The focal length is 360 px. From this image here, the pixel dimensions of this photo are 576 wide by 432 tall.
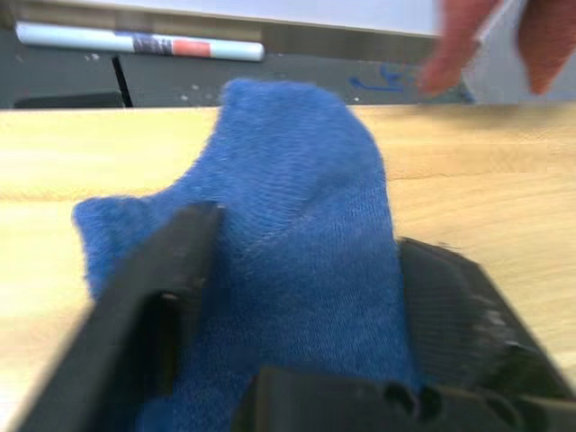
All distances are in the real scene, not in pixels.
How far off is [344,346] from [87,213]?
0.077 metres

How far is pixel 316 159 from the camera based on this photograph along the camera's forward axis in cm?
10.9

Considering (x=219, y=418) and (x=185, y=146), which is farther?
(x=185, y=146)

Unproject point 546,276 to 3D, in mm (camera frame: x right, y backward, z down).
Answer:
(93, -128, 22)

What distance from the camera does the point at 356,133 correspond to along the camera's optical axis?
0.395ft

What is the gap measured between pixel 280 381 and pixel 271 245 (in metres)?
0.050

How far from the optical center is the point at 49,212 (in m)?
0.113

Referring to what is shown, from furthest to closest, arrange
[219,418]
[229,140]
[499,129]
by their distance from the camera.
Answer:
1. [499,129]
2. [229,140]
3. [219,418]

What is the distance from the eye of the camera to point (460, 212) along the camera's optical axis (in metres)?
0.139

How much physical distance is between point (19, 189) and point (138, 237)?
5.4cm

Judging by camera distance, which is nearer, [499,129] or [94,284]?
[94,284]

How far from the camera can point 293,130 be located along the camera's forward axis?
0.114 metres

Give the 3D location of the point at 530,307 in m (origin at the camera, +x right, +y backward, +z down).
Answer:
(0.083, -0.122, 0.031)

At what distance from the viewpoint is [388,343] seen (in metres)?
0.097

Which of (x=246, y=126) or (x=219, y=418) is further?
(x=246, y=126)

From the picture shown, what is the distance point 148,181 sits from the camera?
12.0 centimetres

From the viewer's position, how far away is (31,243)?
0.352 ft

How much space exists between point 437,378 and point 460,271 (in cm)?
2.4

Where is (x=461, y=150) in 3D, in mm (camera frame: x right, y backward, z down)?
(74, -153, -28)

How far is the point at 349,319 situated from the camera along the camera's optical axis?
98 millimetres

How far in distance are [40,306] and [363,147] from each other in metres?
0.108

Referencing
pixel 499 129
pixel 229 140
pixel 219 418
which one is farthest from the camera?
pixel 499 129

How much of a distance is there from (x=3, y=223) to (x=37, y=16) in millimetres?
1001
